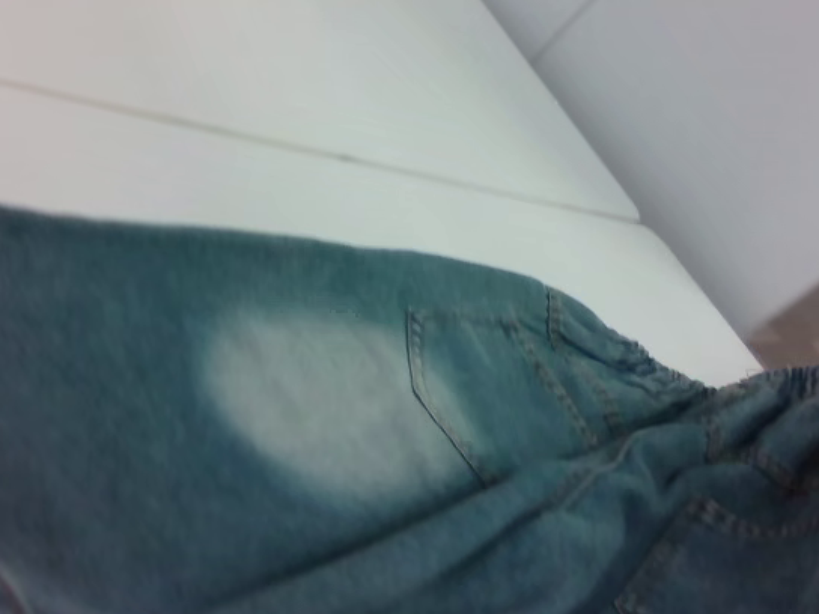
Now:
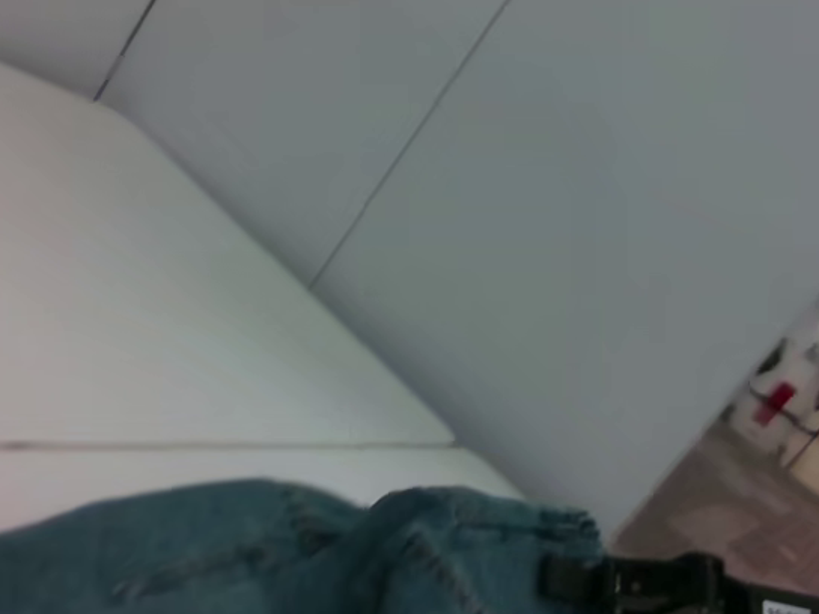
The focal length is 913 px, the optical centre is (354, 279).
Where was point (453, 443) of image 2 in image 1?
[638, 220]
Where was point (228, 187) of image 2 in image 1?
out of view
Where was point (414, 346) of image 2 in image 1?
[619, 133]
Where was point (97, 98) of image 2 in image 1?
out of view
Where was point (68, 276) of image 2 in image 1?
[362, 31]
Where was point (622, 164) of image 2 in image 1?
out of view
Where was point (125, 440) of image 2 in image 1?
[409, 168]
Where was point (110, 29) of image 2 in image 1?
out of view
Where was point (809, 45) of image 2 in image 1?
out of view
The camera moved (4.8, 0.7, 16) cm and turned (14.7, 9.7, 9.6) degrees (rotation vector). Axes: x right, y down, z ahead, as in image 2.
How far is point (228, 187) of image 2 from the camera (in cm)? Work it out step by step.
Match in image 1: out of view, so can't triangulate
Depth ≈ 101.4 cm
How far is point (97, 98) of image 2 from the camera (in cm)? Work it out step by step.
Match in image 1: out of view, so can't triangulate
Depth ≈ 111.6 cm
